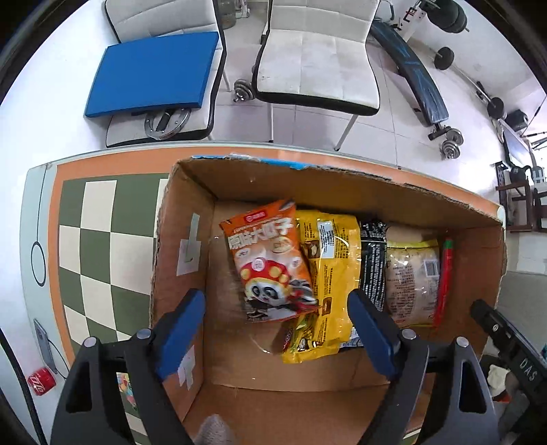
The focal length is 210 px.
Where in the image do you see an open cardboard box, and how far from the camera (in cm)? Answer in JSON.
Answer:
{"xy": [185, 219], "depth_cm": 15.5}

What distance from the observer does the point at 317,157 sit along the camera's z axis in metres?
0.227

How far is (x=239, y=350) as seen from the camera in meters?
0.217

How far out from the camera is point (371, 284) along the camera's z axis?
192 millimetres

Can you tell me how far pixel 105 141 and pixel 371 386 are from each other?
0.939 metres

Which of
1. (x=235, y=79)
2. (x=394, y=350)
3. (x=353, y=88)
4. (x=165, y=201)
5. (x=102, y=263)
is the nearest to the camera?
(x=394, y=350)

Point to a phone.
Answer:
(44,339)

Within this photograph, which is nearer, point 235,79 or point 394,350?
point 394,350

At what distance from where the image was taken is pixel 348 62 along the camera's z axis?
0.543 meters

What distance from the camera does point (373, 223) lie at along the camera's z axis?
0.672 feet

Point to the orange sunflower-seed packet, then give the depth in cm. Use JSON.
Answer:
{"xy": [270, 260], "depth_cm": 18.6}

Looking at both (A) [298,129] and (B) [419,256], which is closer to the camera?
(B) [419,256]

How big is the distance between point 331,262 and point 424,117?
131.8 centimetres

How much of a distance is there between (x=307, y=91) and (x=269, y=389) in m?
0.715

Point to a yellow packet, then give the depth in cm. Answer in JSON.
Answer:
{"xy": [332, 274], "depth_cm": 18.6}

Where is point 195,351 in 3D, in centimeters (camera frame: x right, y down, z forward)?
(-9.0, 13.3, 19.3)

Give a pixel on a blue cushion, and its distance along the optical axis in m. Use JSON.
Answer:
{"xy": [154, 72], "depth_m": 0.421}

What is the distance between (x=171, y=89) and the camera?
454 millimetres

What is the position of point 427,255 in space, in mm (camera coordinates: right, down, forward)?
(177, 30, 202)

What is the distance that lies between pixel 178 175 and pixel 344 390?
0.311 metres

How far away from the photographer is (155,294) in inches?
4.68

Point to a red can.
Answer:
(41,380)

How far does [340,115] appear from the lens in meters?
0.932
